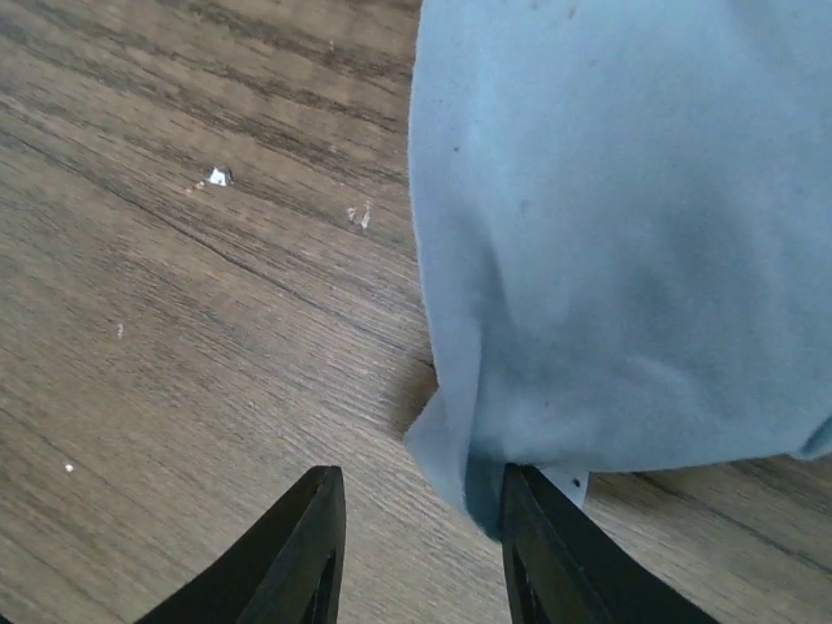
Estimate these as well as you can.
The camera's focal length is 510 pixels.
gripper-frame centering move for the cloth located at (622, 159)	right: 31 mm; up: 60 mm
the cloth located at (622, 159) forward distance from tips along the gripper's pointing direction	11 mm
